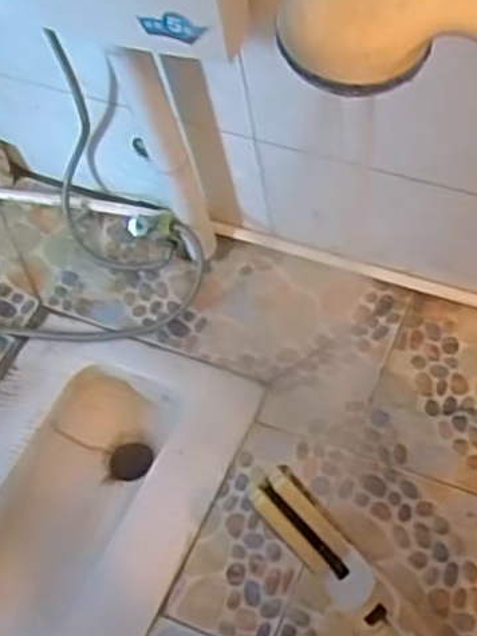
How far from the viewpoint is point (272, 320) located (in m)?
1.405

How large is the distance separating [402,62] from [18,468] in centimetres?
113.0

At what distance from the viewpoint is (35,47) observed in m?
1.326

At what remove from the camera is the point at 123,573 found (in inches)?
49.27

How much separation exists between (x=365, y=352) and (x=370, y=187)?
0.887 feet

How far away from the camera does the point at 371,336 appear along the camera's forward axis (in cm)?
134.3

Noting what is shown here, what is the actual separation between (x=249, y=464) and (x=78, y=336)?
38.4cm

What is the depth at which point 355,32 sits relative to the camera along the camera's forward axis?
0.365 m

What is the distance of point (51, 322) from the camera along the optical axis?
1466 mm

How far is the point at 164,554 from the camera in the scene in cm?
124.4

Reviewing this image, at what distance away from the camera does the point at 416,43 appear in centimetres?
36.0

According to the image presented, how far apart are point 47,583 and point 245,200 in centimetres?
65.9

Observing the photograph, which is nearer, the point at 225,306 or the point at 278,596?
the point at 278,596

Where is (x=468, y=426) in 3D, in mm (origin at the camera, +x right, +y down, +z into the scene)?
(343, 159, 1228)

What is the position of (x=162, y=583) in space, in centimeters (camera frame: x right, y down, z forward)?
(-10.1, 36.4, 121.0)

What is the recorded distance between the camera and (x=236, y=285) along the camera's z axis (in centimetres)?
145.0

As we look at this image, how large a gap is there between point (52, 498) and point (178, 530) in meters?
0.230

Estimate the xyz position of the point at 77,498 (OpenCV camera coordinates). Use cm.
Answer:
(-25.3, 28.4, 139.4)

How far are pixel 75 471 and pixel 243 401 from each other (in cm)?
30.4
